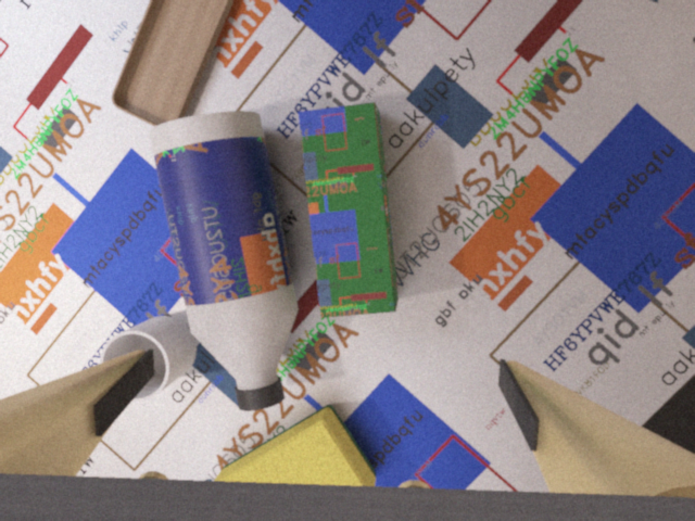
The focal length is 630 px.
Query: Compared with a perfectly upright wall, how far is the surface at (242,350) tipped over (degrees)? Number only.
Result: 59
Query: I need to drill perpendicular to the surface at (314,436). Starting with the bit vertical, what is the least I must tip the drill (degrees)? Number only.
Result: 1
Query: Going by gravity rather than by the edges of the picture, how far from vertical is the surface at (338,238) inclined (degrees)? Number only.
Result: 90
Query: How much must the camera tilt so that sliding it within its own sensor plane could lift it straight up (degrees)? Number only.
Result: 81
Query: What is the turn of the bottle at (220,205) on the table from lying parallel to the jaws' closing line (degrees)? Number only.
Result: 78
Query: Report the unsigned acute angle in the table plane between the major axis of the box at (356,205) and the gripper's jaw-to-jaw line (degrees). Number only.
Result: 83
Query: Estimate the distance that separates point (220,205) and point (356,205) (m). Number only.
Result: 0.08
